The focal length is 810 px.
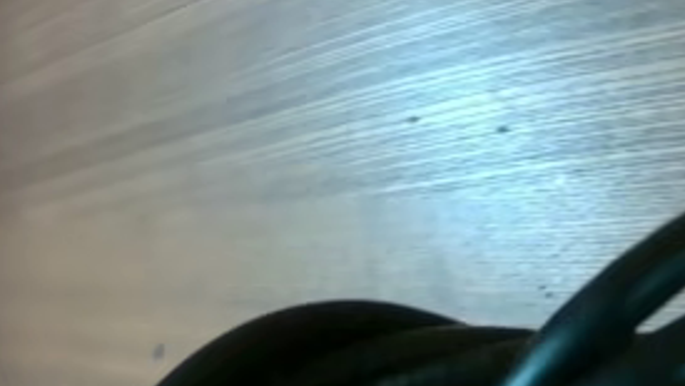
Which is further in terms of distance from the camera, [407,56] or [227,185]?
[227,185]

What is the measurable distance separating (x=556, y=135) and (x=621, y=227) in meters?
0.042

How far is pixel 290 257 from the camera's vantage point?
390mm

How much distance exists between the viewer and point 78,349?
0.524 metres

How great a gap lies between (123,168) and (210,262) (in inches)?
3.56

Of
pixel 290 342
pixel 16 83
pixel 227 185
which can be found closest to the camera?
pixel 290 342

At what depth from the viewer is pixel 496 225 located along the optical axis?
31.0cm

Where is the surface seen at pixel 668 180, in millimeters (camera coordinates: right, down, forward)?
(111, -4, 262)

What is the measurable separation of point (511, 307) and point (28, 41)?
38.6cm

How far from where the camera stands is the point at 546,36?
292mm

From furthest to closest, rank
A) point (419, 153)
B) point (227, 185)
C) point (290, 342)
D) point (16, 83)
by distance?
point (16, 83) > point (227, 185) > point (419, 153) > point (290, 342)

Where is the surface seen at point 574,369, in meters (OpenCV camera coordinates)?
(0.025, 0.019, 0.084)

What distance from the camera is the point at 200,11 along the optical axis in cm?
43.1

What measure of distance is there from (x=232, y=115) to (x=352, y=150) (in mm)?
82

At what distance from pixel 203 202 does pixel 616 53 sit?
0.781 ft

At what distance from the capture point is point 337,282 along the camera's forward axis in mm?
370

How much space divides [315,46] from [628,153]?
0.161m

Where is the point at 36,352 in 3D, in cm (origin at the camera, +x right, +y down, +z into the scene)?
(-19.8, 10.5, 56.1)

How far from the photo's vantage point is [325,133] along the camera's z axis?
372 mm

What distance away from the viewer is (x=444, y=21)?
32.4 cm

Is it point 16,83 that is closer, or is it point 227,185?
point 227,185

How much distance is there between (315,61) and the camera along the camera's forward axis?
14.77 inches
